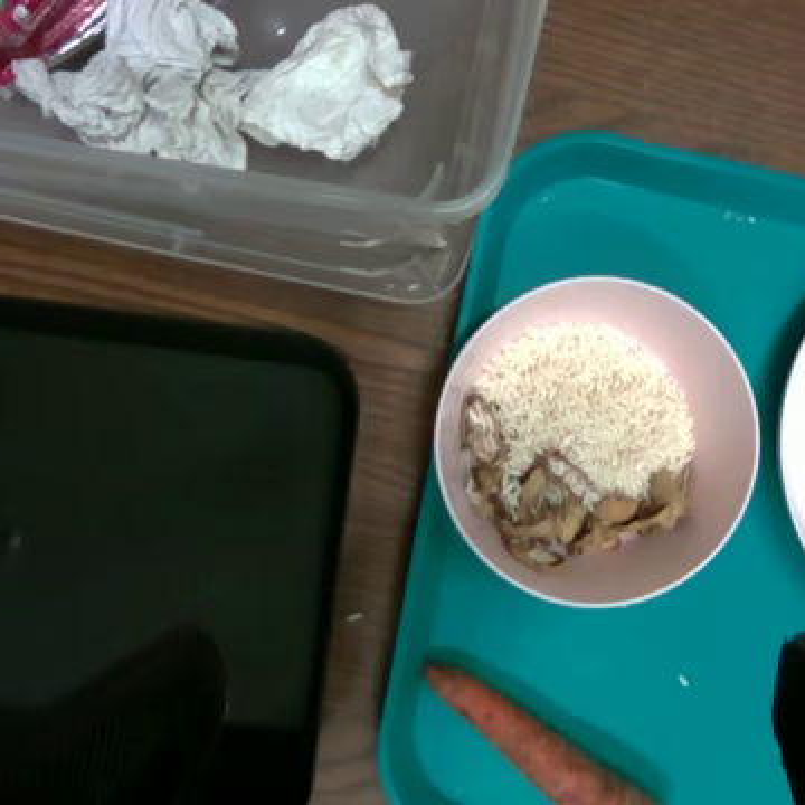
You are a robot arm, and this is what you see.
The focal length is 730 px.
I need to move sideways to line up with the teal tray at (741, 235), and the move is 4.1 inches right.
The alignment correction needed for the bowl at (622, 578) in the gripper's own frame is 1.8 inches right and 4.3 inches down.
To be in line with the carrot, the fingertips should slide 0.9 inches right.
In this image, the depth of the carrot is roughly 11.3 inches.
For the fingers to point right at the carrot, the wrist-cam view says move down.
